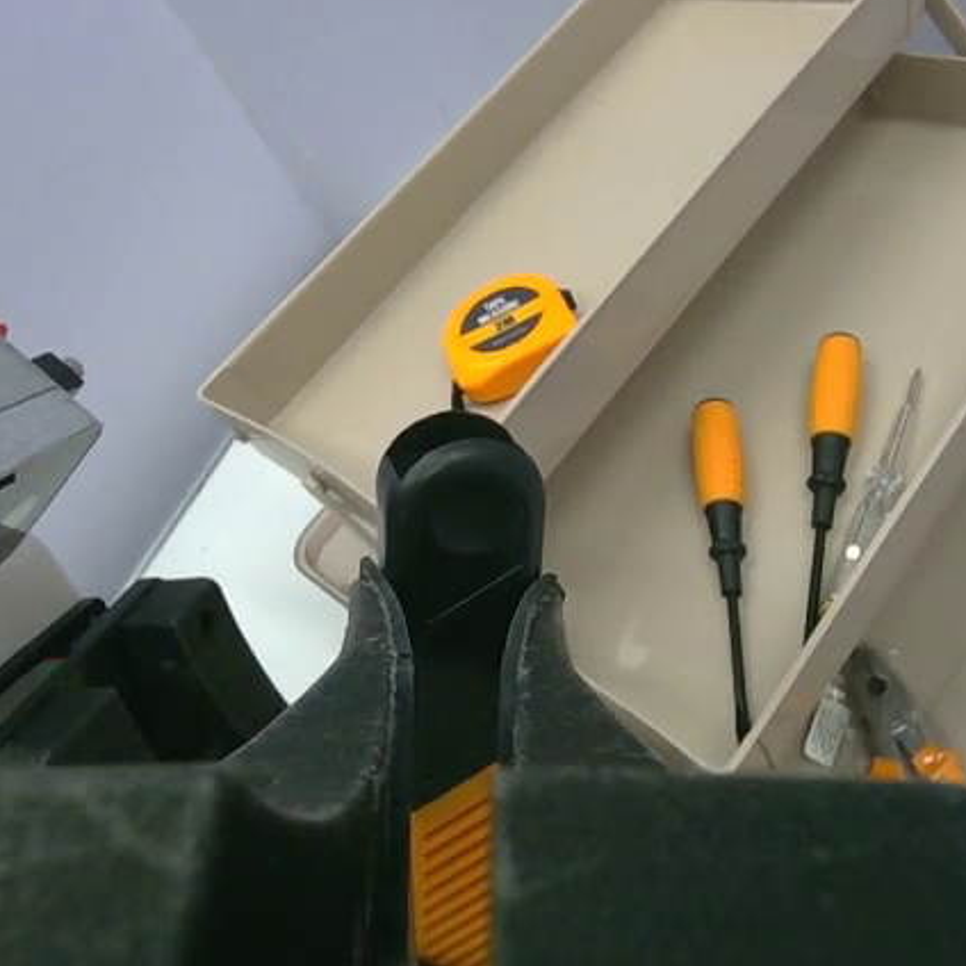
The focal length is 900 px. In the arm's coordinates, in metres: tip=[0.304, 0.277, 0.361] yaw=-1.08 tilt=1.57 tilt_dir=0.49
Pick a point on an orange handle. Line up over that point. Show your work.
Orange handle: pixel (716, 422)
Where the gripper would land: (475, 615)
Offset right in the image ~ 0.032 m
Offset up in the image ~ 0.202 m
Image right, in the arm's axes = (cos(yaw), sin(yaw)) = (cos(-1.08), sin(-1.08)) = (0.471, -0.882)
Image up, in the arm's axes = (-sin(yaw), cos(yaw)) = (0.882, 0.471)
Move = offset right * image right + offset up * image up = 0.032 * (0.471, -0.882) + 0.202 * (0.882, 0.471) = (0.193, 0.067) m
New position = tip + move = (0.304, 0.277) + (0.193, 0.067) = (0.497, 0.344) m
Distance to move = sqrt(0.193**2 + 0.067**2) = 0.204 m
Lined up before the move (within 0.02 m)? 0.204 >= 0.02, so no
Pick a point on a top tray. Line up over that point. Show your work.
Top tray: pixel (629, 151)
Where the gripper would land: (475, 615)
Offset right in the image ~ 0.022 m
Offset up in the image ~ 0.356 m
Image right, in the arm's axes = (cos(yaw), sin(yaw)) = (cos(-1.08), sin(-1.08)) = (0.471, -0.882)
Image up, in the arm's axes = (-sin(yaw), cos(yaw)) = (0.882, 0.471)
Move = offset right * image right + offset up * image up = 0.022 * (0.471, -0.882) + 0.356 * (0.882, 0.471) = (0.324, 0.148) m
New position = tip + move = (0.304, 0.277) + (0.324, 0.148) = (0.628, 0.425) m
Distance to move = sqrt(0.324**2 + 0.148**2) = 0.356 m
Lined up before the move (within 0.02 m)? 0.356 >= 0.02, so no
